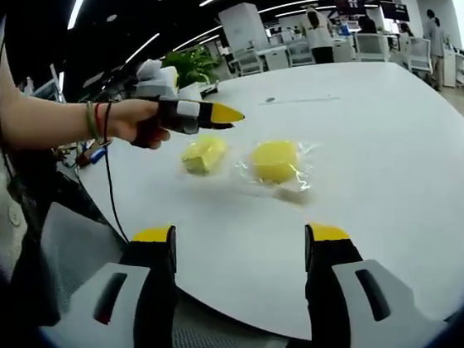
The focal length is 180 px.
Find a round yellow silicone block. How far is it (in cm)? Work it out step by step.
Pixel: (275, 159)
Opposite edges: (252, 162), (297, 162)
Apparent size = 297 - 252 = 45 px
True size ~ 7.5 cm
Depth = focal length * true size / apparent size = 180 * 7.5 / 45 = 30.0 cm
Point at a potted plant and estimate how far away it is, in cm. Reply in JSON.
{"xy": [195, 64], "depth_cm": 75.6}
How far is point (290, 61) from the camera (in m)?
2.815
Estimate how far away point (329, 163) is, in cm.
27.4
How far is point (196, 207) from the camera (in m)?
0.294
